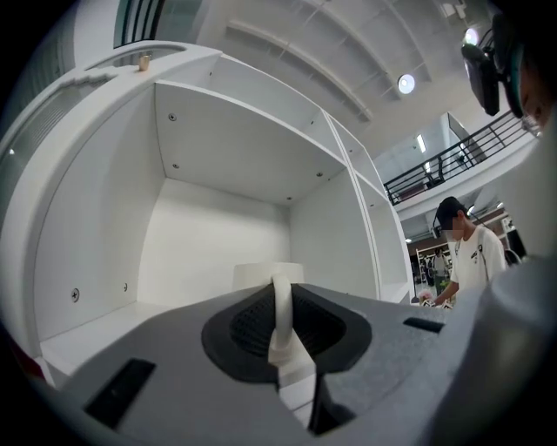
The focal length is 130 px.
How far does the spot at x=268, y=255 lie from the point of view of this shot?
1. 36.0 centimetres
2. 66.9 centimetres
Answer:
1
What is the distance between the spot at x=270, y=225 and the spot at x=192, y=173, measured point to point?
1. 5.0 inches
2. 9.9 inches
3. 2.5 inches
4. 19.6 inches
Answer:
2
